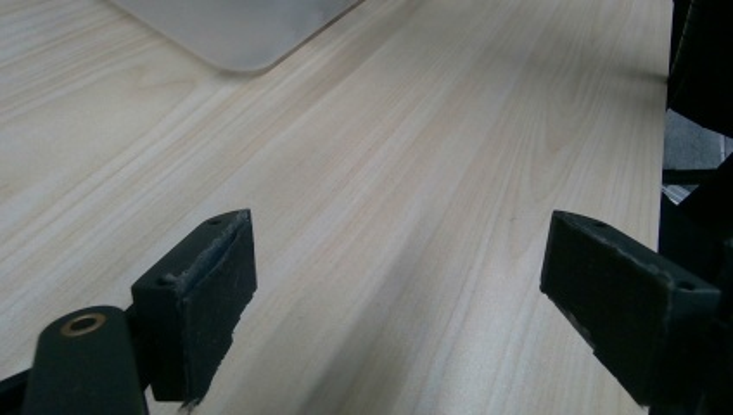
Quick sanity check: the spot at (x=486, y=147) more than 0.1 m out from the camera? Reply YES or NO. YES.
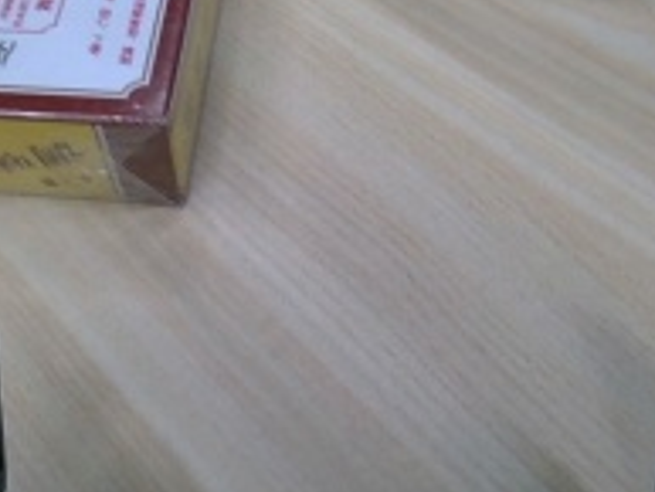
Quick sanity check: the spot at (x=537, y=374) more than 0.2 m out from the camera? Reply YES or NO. NO.
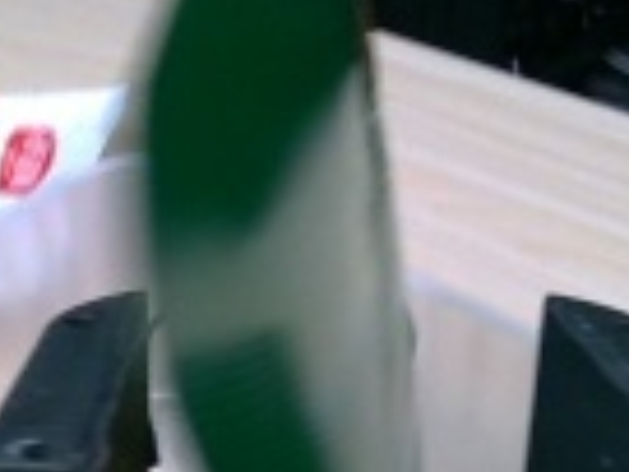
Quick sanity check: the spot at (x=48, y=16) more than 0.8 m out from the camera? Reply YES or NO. NO.
